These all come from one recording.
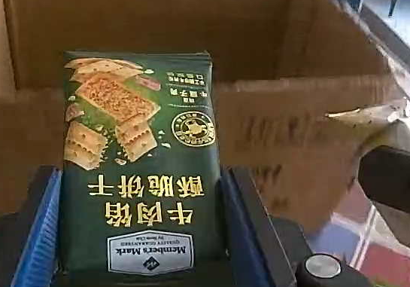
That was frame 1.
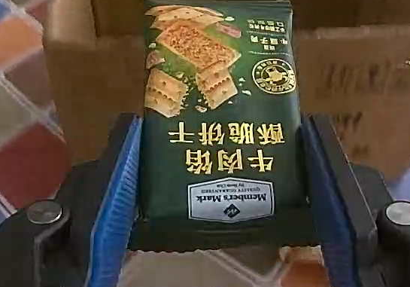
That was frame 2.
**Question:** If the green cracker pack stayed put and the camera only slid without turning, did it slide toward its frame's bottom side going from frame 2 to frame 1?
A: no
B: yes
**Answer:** A: no

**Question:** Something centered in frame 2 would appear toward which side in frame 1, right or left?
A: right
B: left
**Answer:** B: left

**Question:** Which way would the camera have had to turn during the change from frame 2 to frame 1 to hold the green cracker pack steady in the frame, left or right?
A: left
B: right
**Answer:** A: left

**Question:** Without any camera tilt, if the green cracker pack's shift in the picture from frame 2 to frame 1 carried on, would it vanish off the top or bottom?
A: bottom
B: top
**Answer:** A: bottom

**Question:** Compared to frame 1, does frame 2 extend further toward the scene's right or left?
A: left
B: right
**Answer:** A: left

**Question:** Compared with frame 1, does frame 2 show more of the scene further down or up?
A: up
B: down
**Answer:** B: down

